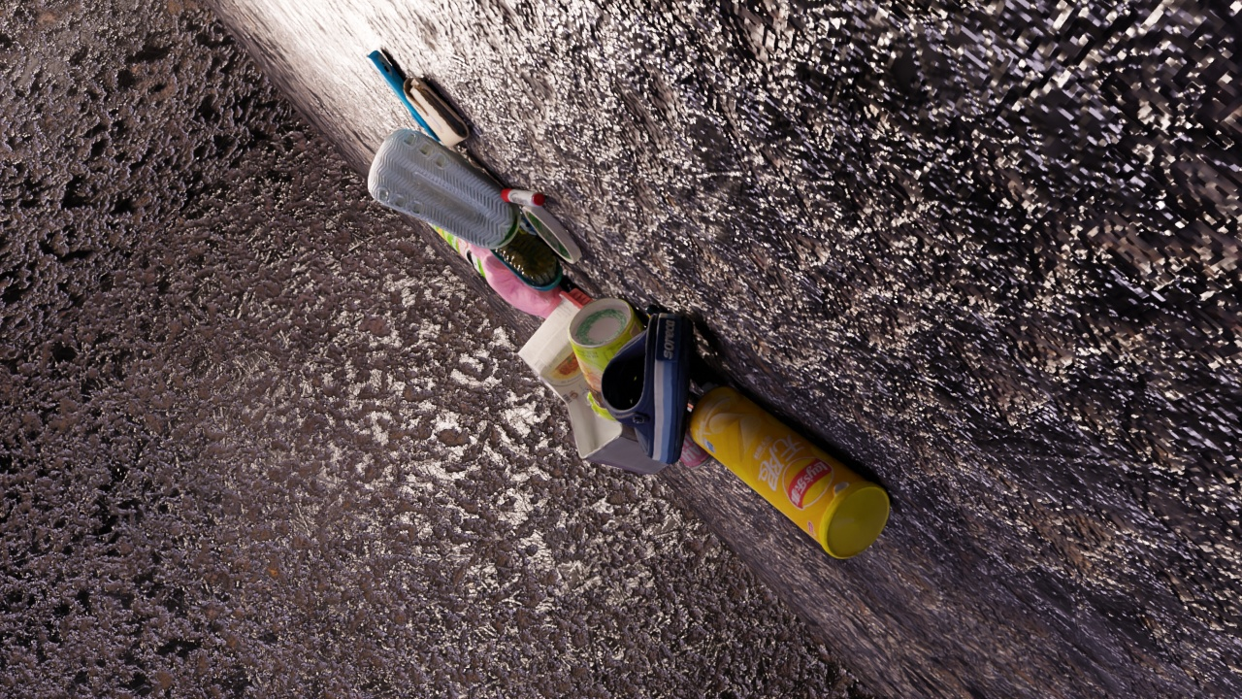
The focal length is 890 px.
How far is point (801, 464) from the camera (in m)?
0.79
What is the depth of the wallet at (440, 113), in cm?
100.5
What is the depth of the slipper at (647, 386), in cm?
90.4
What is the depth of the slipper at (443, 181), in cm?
113.2
